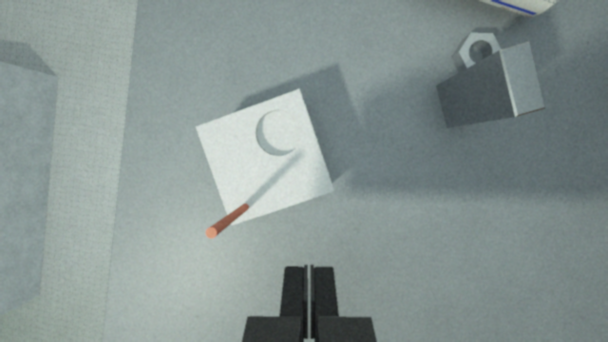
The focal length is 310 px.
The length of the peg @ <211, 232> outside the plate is 0.061m.
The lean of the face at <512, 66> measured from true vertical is 90°.
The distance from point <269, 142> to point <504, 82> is 0.134m.
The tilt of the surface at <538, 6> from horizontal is 84°.
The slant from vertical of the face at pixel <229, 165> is 90°.
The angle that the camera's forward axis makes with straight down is 5°.
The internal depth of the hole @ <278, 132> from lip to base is 0.007m.
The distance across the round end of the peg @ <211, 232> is 0.005m.
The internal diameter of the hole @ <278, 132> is 0.030m.
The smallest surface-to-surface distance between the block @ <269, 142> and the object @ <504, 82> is 0.095m.
